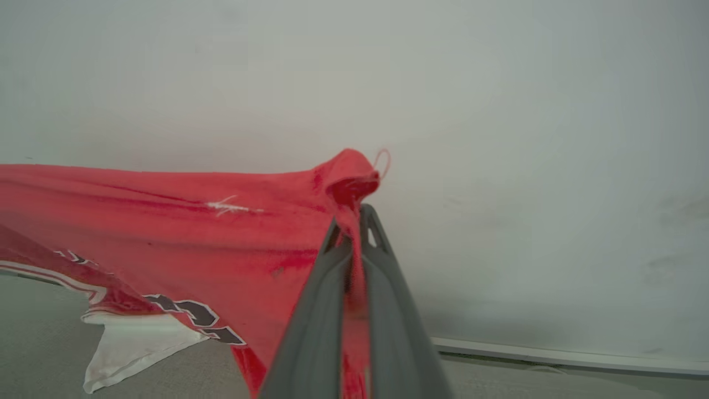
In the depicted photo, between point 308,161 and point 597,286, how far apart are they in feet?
1.392

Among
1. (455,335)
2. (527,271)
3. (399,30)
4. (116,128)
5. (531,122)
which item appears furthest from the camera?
(455,335)

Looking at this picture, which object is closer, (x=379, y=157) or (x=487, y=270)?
(x=379, y=157)

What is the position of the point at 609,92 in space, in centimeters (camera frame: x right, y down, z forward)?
(20.6, -8.3, 20.8)

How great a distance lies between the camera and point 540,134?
240mm

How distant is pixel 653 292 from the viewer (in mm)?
352

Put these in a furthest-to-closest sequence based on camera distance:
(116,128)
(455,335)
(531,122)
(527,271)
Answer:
(455,335), (527,271), (116,128), (531,122)

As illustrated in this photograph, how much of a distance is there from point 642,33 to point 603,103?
0.053 m

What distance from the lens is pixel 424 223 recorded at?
328 millimetres

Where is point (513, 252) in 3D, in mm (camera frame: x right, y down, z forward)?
(204, 72, 341)

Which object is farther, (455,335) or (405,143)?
(455,335)

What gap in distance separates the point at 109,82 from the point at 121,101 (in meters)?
0.020

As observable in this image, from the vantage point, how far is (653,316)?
1.256 feet

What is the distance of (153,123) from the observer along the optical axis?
0.288 m

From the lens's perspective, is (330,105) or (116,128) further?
(116,128)

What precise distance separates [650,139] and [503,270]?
21.4cm

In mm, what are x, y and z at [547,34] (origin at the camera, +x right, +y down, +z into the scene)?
(142, -119, 192)

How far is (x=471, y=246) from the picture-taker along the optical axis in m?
0.344

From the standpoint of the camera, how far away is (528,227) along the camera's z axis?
311 millimetres

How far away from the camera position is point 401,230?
343 millimetres

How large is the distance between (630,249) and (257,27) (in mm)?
466

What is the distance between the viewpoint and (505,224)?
0.313 metres

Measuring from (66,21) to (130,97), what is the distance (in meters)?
0.079
